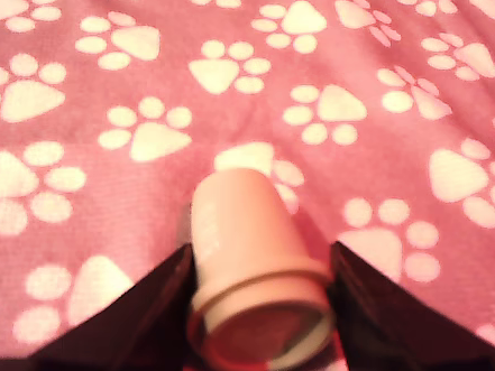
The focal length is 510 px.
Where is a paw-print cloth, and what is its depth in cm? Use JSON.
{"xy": [85, 57], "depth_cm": 18.9}
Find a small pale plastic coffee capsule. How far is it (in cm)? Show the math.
Pixel: (260, 316)
Edge pixels: (196, 272), (329, 272)
Size in the image = 329 - 196 = 133 px
Real size ≈ 3.0 cm
Depth = focal length * real size / size in the image = 510 * 3.0 / 133 = 11.5 cm
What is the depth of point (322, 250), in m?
0.15
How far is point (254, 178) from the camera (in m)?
0.14
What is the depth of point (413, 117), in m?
0.19
